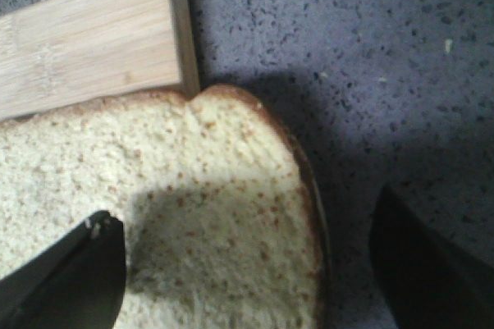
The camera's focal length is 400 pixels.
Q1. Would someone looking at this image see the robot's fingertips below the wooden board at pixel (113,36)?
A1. Yes.

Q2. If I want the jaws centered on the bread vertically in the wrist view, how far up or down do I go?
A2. Should be 1.1 centimetres up.

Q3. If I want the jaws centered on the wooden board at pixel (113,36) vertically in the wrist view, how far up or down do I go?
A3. Should be 4.7 centimetres up.

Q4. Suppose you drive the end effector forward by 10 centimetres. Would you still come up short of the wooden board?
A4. No

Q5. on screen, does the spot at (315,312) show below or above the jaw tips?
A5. The spot at (315,312) appears below the jaw tips in the 2D image.

